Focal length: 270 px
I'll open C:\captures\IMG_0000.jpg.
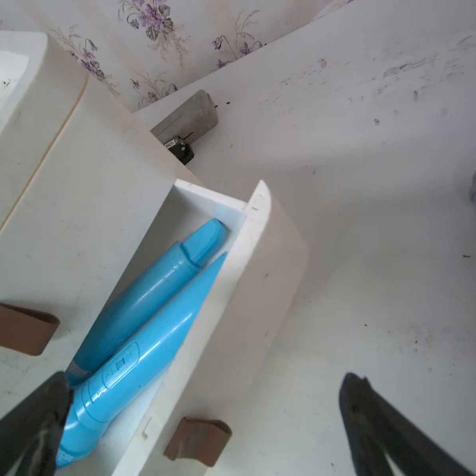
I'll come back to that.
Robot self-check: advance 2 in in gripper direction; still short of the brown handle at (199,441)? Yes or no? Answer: No
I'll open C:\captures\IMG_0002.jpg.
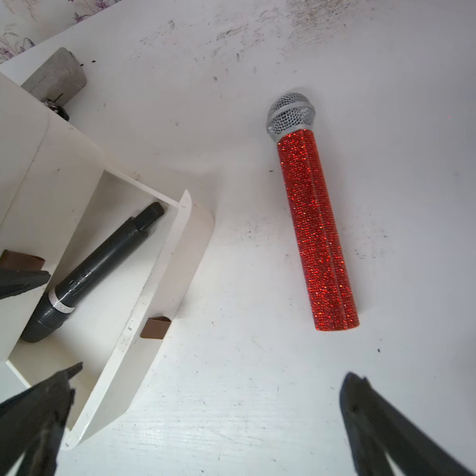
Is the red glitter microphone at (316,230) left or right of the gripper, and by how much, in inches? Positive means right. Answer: +4.3
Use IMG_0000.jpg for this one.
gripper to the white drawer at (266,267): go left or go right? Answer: right
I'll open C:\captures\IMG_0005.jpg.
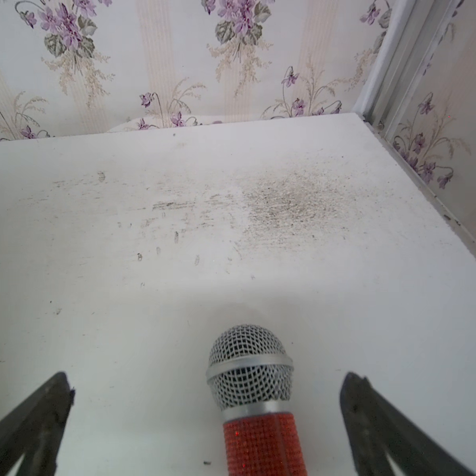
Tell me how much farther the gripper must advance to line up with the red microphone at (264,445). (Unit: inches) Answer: 0.4
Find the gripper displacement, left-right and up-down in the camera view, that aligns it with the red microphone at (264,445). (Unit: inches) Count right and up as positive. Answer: (+1.2, -2.1)
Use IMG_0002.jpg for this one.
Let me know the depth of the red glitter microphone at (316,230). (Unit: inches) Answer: 10.1
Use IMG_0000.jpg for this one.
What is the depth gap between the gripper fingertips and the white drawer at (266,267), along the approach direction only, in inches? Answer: 2.7
